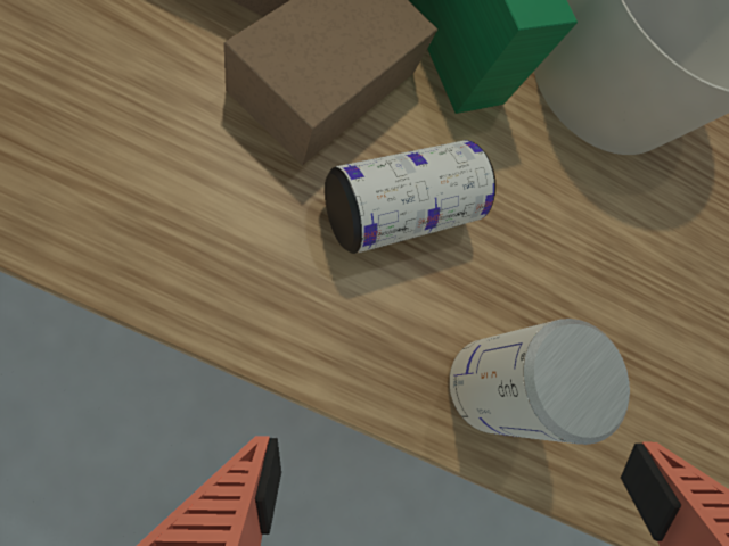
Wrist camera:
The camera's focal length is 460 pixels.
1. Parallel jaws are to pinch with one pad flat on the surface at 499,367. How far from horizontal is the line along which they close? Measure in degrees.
~0 degrees
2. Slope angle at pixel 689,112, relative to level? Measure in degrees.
~86 degrees
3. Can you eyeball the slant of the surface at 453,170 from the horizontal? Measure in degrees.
~0 degrees
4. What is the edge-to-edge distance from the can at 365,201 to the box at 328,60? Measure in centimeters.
~2.6 centimetres
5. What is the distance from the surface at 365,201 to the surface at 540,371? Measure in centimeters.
~15.5 centimetres
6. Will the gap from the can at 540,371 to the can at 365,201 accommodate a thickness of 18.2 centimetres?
No
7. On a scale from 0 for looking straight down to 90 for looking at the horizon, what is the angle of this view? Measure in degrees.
~21 degrees
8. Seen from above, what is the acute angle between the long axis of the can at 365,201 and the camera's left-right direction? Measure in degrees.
~20 degrees
